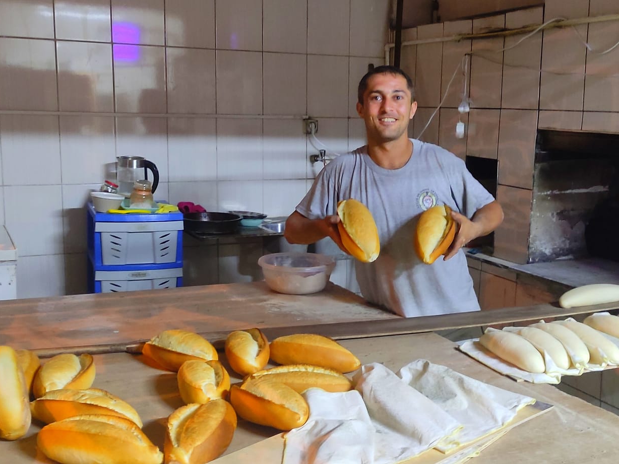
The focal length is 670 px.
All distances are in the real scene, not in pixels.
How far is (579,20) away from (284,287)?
182 centimetres

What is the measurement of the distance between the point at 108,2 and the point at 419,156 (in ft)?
7.51

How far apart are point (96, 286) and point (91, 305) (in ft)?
5.06

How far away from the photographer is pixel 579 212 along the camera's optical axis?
337 cm

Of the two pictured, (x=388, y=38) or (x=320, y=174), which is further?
(x=388, y=38)

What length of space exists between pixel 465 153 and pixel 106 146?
2004 mm

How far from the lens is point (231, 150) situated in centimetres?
408

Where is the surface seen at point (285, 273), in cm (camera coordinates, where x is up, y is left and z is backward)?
(-13, 8, -210)

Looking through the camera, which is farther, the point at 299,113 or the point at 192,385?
the point at 299,113

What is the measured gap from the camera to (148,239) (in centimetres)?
338

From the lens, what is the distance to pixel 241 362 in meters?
1.32

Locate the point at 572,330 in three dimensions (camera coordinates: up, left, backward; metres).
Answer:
(-0.23, -0.62, -1.56)

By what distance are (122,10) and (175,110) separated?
602 mm

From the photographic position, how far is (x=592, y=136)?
2940 millimetres

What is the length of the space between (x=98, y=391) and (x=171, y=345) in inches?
9.9

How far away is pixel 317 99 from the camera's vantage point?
167 inches

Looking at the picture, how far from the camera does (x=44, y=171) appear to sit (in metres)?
3.65

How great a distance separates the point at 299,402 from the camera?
112 cm

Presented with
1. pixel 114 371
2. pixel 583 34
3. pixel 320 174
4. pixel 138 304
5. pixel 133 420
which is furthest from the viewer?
pixel 583 34

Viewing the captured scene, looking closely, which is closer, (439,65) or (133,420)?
(133,420)

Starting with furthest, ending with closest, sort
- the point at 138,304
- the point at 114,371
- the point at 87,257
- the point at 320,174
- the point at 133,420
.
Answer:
the point at 87,257
the point at 320,174
the point at 138,304
the point at 114,371
the point at 133,420

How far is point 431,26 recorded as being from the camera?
389 centimetres

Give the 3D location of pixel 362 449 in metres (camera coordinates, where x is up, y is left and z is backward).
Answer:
(-0.34, -0.08, -1.02)
